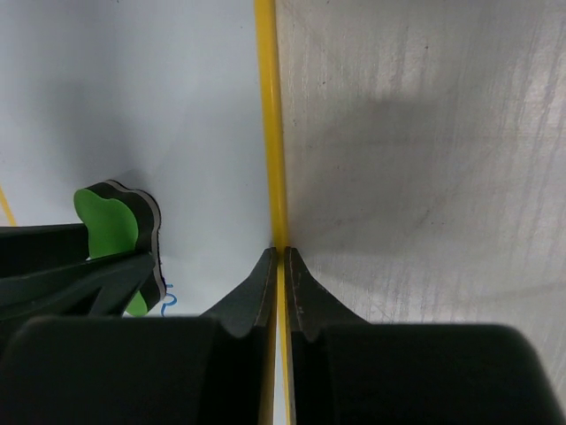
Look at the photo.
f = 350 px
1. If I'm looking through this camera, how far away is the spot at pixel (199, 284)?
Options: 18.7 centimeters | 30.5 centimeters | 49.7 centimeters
18.7 centimeters
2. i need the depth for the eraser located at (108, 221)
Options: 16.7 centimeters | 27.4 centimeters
16.7 centimeters
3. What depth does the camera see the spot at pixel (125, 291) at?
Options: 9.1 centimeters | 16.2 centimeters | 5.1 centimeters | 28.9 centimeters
16.2 centimeters
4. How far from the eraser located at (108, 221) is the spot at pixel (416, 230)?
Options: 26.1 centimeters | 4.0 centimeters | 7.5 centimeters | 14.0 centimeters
14.0 centimeters
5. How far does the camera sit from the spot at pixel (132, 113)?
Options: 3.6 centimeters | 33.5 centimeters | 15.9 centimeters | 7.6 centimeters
15.9 centimeters
